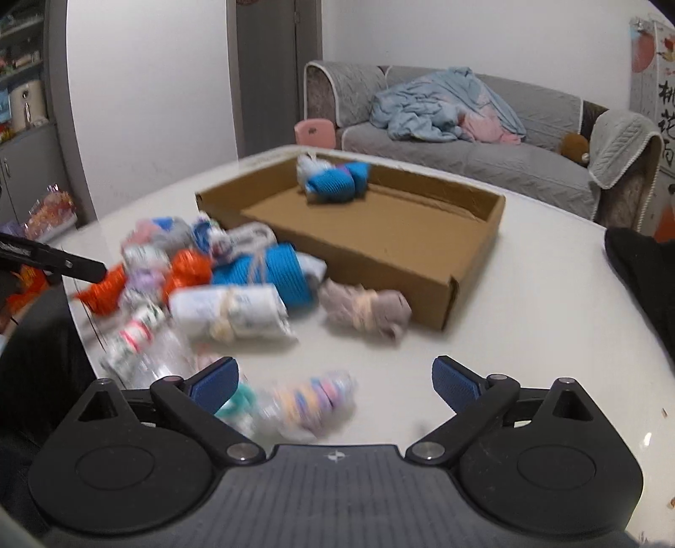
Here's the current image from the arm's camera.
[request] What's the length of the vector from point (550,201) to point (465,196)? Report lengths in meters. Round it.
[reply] Around 0.88 metres.
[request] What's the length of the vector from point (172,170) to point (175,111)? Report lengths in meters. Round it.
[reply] Around 0.29 metres.
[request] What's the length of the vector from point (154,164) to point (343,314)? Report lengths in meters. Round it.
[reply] Around 1.39 metres.
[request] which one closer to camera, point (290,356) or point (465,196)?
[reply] Point (290,356).
